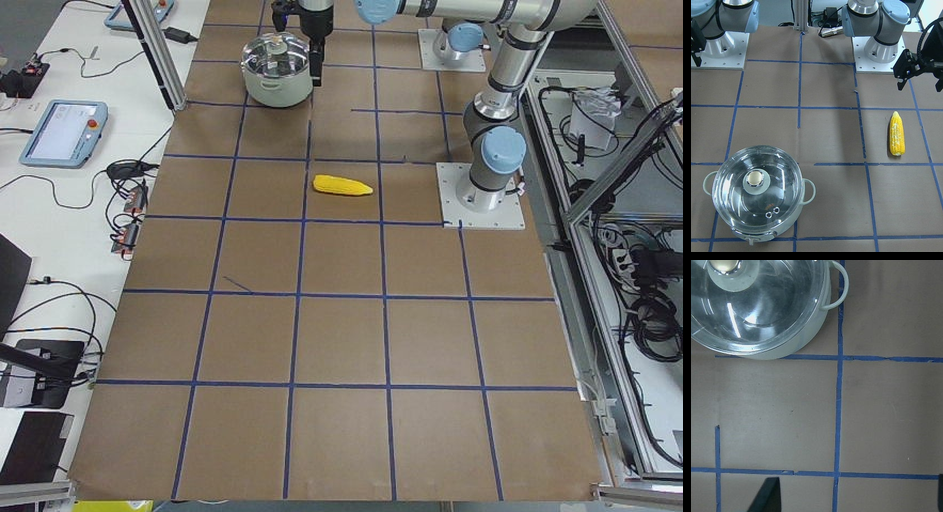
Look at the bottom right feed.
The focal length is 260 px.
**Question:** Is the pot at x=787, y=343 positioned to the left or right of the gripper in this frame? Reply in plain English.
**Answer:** To line up with the pot at x=787, y=343, the gripper must shift left.

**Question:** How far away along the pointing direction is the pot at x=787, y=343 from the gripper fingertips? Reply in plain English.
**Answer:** Moving straight along its axis, the tool tip reaches the level of the pot at x=787, y=343 after 24.8 cm.

